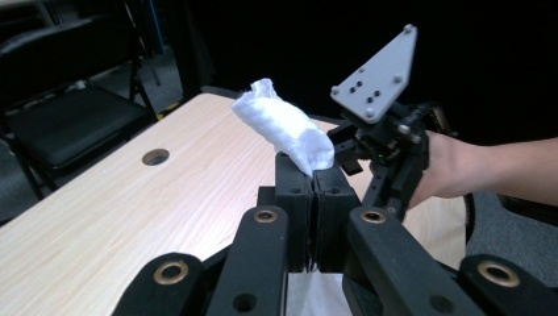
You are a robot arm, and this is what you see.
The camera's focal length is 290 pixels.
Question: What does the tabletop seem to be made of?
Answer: It seems to be made of wood or a wood-look laminate.

Question: Do you know how wide the white wet wipe at 283,132 is?
Answer: 0.016m.

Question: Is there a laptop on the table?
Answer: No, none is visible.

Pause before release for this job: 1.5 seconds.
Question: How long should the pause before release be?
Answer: The pause before release should be 1.5 seconds.

Question: I need the length of the white wet wipe at 283,132.
Answer: 0.042m.

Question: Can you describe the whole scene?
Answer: A black gripper at the front holds a soft white item above a light wood-grain table. On the right, a person's hand is at another black mechanical device with a light grey plate on it. A dark chair stands on the left, and the background is mostly dark.

